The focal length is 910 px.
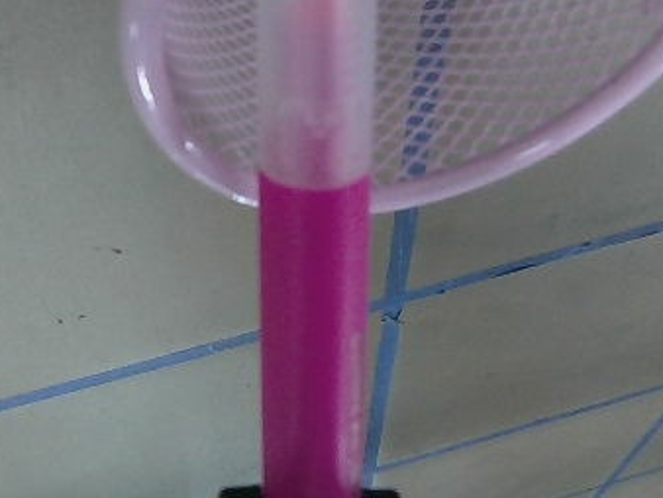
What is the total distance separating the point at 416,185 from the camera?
0.519 feet

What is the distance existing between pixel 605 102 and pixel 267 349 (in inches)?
2.70

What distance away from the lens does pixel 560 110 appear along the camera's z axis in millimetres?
156

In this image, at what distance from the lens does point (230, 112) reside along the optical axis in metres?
0.139

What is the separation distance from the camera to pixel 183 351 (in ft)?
1.293

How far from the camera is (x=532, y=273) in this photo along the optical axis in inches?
17.15

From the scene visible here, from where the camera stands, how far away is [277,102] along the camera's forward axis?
0.385 feet

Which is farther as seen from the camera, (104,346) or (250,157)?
(104,346)

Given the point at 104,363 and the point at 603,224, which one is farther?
the point at 603,224

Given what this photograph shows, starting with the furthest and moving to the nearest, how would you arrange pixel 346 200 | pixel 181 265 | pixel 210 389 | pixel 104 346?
pixel 210 389 > pixel 104 346 > pixel 181 265 > pixel 346 200

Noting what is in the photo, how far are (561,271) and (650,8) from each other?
12.03 inches

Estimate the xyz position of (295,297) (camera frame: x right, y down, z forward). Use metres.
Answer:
(-0.005, 0.007, 0.126)

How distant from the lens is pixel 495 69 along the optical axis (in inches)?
6.45

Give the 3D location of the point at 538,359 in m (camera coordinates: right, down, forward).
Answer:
(0.116, 0.062, 0.533)

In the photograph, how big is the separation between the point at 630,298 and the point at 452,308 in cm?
11.4

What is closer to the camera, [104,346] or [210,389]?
[104,346]

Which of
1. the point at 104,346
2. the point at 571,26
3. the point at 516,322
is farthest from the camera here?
the point at 516,322

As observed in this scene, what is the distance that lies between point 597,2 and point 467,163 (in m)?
0.033

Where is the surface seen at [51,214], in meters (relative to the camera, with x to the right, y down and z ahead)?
(-0.090, -0.011, 0.288)

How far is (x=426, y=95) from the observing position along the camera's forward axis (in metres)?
0.166

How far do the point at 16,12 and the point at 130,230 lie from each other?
0.343ft

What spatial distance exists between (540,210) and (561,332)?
0.142 meters

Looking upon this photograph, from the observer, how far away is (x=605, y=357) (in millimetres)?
564
